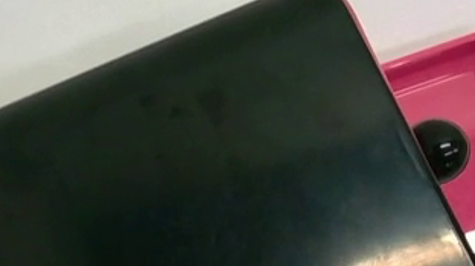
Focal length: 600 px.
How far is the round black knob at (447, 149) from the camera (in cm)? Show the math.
True span ≈ 2.6 cm
Edge pixels: (432, 120), (459, 173)
Apparent span = sqrt((459 - 432)^2 + (173 - 120)^2) = 59 px
Depth = focal length * true span / apparent span = 600 * 2.6 / 59 = 26.4 cm
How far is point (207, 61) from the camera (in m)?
0.255
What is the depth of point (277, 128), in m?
0.246
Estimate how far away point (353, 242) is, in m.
0.234
